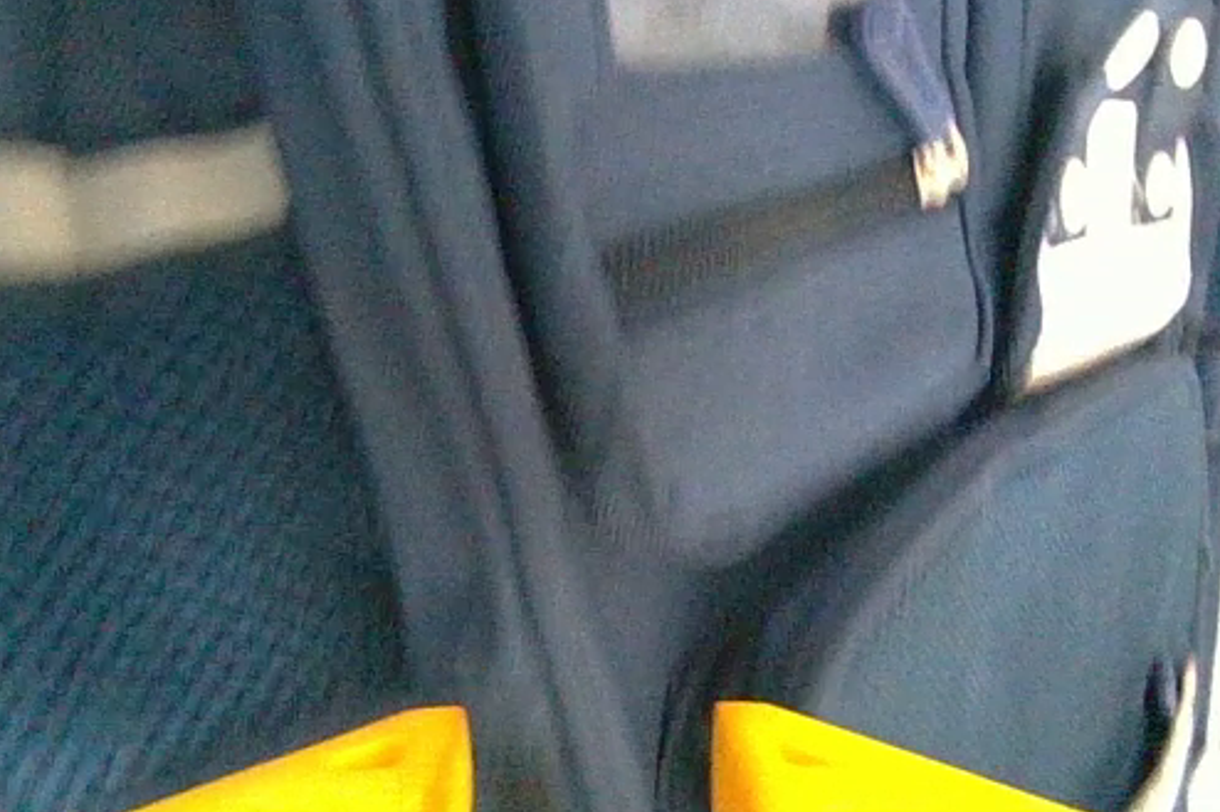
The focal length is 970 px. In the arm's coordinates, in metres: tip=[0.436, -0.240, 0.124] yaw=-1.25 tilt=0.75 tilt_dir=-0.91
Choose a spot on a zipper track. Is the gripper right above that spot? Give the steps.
Zipper track: pixel (749, 235)
Where the gripper would land: (405, 642)
Error right in the image ≈ 0.063 m
Error up in the image ≈ 0.047 m
Image right, in the arm's axes = (cos(yaw), sin(yaw)) = (cos(-1.25), sin(-1.25)) = (0.315, -0.949)
Image up, in the arm's axes = (-sin(yaw), cos(yaw)) = (0.949, 0.315)
Move = error right × image right + error up × image up = 0.063 × (0.315, -0.949) + 0.047 × (0.949, 0.315) = (0.064, -0.045) m
Goal = tip + move = (0.436, -0.240) + (0.064, -0.045) = (0.500, -0.285) m
Distance to move = √(0.064² + (-0.045)²) = 0.078 m
Lined up (within 0.02 m)? 0.078 ≥ 0.02, so no
